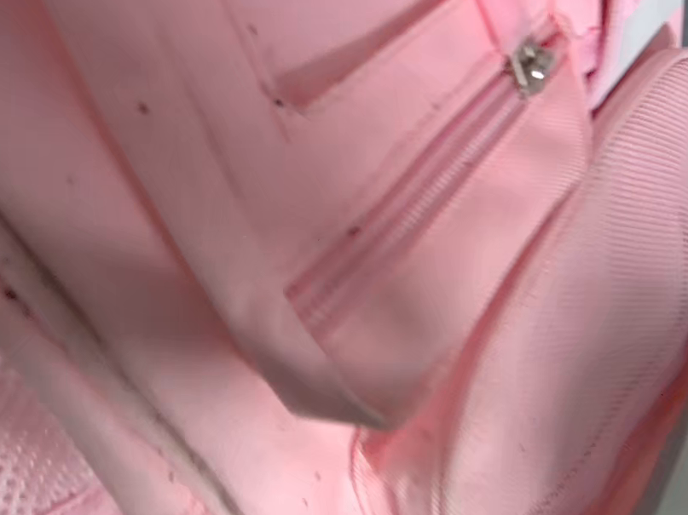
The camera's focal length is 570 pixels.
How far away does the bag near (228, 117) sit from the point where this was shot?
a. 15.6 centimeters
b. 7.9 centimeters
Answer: b.
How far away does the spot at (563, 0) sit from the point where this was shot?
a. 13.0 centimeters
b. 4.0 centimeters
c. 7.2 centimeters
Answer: a.
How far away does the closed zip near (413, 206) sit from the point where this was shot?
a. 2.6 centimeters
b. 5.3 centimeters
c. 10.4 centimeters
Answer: c.
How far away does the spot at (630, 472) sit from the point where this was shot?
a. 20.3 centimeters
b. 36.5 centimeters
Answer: a.
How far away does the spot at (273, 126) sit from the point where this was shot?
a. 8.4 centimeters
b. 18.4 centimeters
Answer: a.
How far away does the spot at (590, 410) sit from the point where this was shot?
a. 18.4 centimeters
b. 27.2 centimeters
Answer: a.
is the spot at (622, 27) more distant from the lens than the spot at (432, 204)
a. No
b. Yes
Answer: b.
